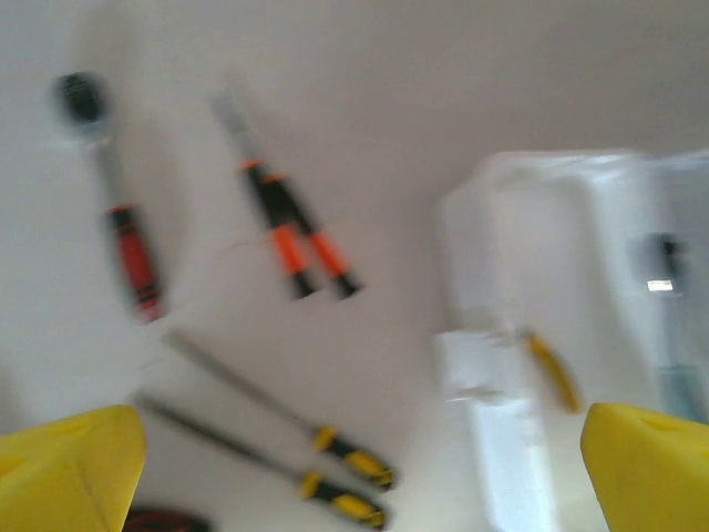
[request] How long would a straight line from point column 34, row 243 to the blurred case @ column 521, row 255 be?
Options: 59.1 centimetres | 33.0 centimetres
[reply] 33.0 centimetres
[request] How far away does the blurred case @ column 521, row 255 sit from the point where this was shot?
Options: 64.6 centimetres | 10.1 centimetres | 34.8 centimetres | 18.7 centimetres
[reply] 34.8 centimetres
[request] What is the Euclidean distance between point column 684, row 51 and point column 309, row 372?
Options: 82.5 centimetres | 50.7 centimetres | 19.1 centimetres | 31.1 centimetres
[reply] 50.7 centimetres
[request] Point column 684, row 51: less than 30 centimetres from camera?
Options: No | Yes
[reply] No
